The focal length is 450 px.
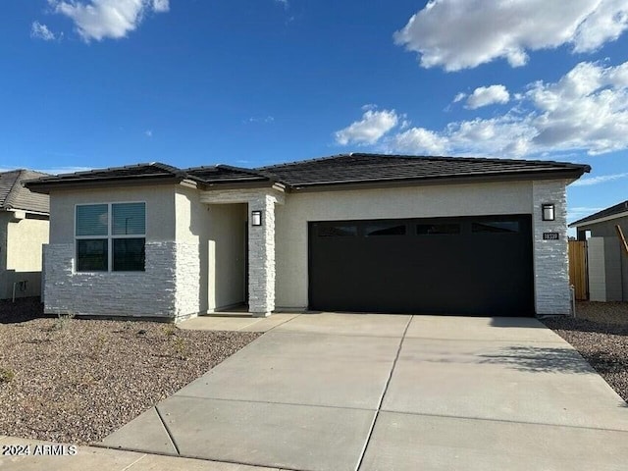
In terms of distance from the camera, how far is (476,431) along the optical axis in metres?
4.31

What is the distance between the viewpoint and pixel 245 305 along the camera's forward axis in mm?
12992

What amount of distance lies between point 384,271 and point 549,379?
19.7 ft

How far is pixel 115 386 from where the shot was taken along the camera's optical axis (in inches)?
224

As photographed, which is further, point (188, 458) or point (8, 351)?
point (8, 351)

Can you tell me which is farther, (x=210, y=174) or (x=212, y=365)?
(x=210, y=174)

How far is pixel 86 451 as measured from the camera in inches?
158

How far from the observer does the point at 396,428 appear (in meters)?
4.40

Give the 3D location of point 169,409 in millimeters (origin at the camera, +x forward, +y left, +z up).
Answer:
(5012, 1596, -1921)

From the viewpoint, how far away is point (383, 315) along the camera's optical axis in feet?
36.9

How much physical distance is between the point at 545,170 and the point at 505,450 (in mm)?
8030

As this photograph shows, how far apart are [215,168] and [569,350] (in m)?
8.77

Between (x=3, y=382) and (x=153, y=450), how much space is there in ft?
10.1

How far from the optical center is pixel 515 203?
10797 mm

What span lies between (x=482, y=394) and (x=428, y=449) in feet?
5.47

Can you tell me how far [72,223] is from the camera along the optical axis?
10930 mm

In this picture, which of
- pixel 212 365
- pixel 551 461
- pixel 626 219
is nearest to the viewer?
pixel 551 461

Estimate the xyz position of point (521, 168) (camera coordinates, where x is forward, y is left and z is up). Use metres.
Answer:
(10.58, -4.83, 1.56)

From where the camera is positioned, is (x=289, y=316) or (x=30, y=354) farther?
(x=289, y=316)

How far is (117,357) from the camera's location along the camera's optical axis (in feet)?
23.1

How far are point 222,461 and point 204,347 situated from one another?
13.2ft

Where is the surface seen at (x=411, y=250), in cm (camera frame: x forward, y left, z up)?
(1152, -247, -39)

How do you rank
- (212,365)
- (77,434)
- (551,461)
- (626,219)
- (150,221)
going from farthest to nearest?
(626,219), (150,221), (212,365), (77,434), (551,461)
